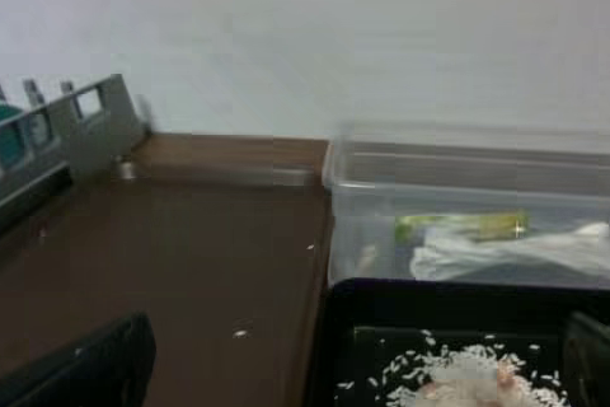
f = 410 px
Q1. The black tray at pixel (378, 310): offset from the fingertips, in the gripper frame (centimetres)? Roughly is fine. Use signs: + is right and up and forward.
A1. 2, -13, 17

